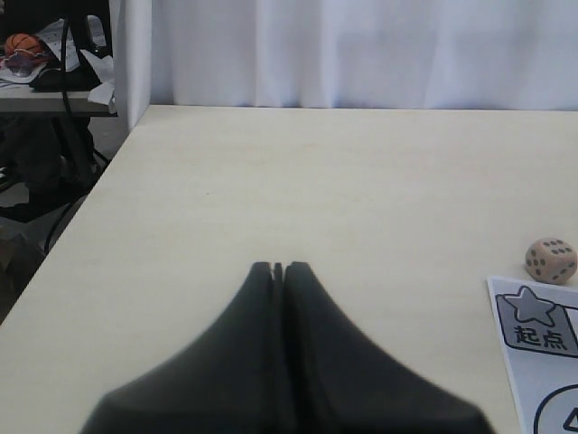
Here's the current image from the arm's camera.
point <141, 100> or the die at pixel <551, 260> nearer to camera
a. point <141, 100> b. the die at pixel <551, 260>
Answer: b
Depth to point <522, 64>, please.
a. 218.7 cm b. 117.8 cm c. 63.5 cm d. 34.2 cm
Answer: c
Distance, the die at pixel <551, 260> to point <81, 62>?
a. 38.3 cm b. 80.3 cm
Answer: b
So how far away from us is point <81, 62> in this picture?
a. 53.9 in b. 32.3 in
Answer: b
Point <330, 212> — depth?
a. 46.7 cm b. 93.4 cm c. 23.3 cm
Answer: a
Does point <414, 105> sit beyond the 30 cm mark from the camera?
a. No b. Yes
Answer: b
